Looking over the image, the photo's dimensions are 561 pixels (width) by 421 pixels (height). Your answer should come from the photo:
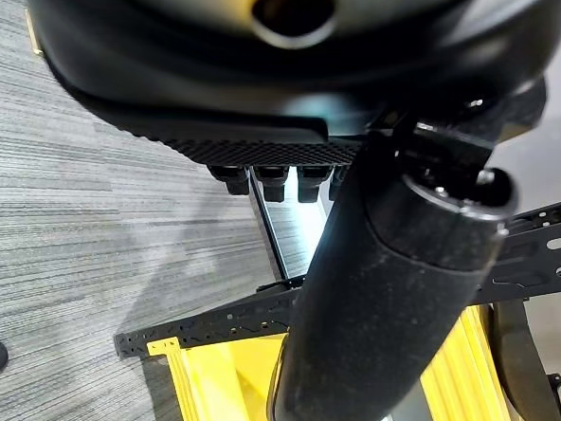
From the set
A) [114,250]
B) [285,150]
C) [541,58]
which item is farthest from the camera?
[114,250]

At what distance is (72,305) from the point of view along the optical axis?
53.8cm

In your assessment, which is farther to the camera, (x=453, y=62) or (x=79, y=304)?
(x=79, y=304)

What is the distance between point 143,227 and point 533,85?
73.7 centimetres

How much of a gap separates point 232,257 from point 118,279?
0.312 meters

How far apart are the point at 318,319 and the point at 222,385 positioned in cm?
50.8

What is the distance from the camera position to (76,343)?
1.713 ft

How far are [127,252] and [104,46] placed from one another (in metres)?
0.679

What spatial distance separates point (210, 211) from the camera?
84.8 centimetres

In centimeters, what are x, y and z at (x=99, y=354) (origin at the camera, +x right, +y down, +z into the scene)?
(-34.4, 27.4, 54.0)

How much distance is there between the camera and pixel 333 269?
5.9cm

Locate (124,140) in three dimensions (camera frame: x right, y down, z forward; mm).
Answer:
(-385, -170, 731)

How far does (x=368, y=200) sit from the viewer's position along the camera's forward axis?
0.053m

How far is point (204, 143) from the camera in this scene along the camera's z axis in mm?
77

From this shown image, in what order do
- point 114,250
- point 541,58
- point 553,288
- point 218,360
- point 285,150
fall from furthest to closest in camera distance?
point 114,250 → point 218,360 → point 553,288 → point 285,150 → point 541,58

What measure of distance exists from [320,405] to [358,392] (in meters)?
0.012

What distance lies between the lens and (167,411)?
581 millimetres

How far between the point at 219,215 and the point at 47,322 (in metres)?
0.463

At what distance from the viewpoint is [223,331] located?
0.392 meters

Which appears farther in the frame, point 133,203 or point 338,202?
point 133,203

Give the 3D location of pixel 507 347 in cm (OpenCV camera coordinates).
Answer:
(24.8, 14.9, 29.0)

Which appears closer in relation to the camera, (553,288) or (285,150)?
(285,150)

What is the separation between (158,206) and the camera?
734mm
